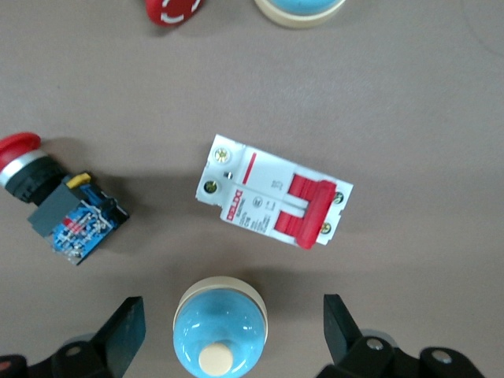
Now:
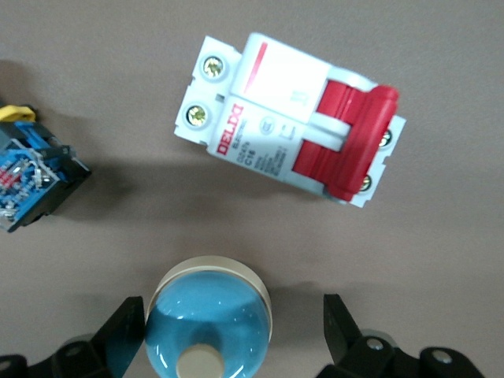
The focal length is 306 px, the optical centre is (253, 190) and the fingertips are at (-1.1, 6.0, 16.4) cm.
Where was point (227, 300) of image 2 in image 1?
[233, 311]
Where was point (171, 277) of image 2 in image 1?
[190, 294]
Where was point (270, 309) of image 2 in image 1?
[265, 314]
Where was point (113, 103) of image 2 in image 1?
[146, 166]
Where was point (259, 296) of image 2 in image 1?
[257, 306]
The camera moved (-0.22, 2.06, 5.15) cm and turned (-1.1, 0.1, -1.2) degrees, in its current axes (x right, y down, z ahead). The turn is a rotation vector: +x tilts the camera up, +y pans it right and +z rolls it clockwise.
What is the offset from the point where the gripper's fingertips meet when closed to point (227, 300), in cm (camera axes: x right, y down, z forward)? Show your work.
Same point in image 1: (233, 311)
Lens distortion: small
Corrected for the turn = (233, 311) rotated by (1.1, -0.1, 1.2) degrees = (230, 304)
Shift in y = 304 - 300 = 4 px, too small to triangulate
Estimated depth ~ 13.3 cm
Right of the camera = (x - centre x) * depth / focal length = (227 - 253) * 13.3 / 306 = -1.1 cm
Down from the camera = (y - centre y) * depth / focal length = (300 - 190) * 13.3 / 306 = 4.8 cm
Offset = (right, down, depth) - fingertips = (-1.1, 4.8, 13.3) - (-1.1, 6.0, 16.4) = (0.0, -1.2, -3.1) cm
Would the fingertips close on that exact spot? maybe
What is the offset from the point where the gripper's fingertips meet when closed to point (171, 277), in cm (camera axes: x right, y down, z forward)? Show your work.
Same point in image 1: (190, 294)
Lens distortion: small
Corrected for the turn = (190, 294) rotated by (1.1, -0.1, 1.2) degrees = (188, 286)
Shift in x = 188 - 171 = 17 px
Pixels from centre = 188 - 253 = -65 px
Depth = (focal length * move right - pixels from centre * move ahead) / shift = (306 * (-0.22) - (-65) * 5.15) / 17 = (-67.32 - (-334.75)) / 17 = 267.43 / 17 = 15.7 cm
Right of the camera = (x - centre x) * depth / focal length = (171 - 253) * 15.7 / 306 = -4.2 cm
Down from the camera = (y - centre y) * depth / focal length = (277 - 190) * 15.7 / 306 = 4.5 cm
Offset = (right, down, depth) - fingertips = (-4.2, 4.5, 15.7) - (-1.1, 6.0, 16.4) = (-3.1, -1.5, -0.7) cm
Would the fingertips close on that exact spot? maybe
